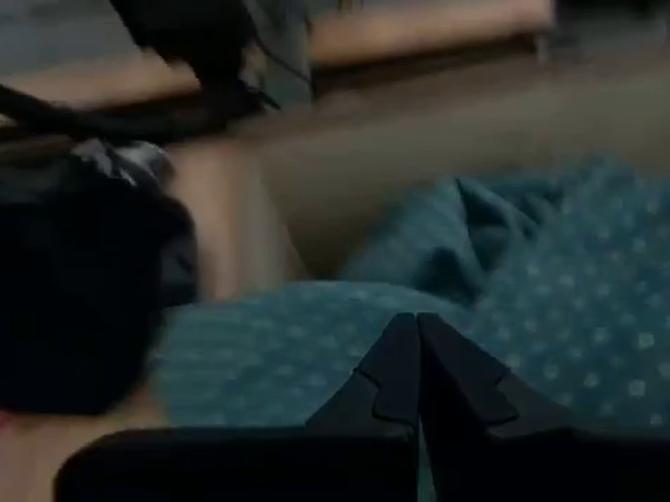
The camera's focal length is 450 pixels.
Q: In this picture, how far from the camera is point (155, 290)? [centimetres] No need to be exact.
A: 37 cm
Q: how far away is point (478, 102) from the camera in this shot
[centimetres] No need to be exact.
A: 20 cm
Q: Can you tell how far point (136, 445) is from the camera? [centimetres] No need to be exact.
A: 4 cm
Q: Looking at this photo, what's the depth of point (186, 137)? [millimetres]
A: 528 mm
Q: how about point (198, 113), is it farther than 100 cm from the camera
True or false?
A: false
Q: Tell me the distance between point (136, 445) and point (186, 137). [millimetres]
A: 534 mm
